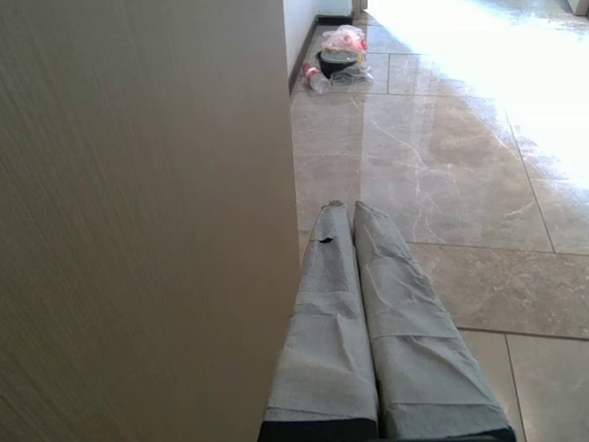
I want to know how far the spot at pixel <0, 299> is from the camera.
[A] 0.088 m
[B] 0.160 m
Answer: [B] 0.160 m
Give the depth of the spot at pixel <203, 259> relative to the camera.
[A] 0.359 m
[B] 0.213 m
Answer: [A] 0.359 m
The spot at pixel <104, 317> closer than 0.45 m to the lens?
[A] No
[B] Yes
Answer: [B] Yes
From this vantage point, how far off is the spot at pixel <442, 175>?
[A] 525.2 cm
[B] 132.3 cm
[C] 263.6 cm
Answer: [B] 132.3 cm
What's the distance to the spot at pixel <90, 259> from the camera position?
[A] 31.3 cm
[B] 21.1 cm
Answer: [B] 21.1 cm
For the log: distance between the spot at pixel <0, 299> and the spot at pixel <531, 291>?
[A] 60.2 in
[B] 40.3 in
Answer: [B] 40.3 in
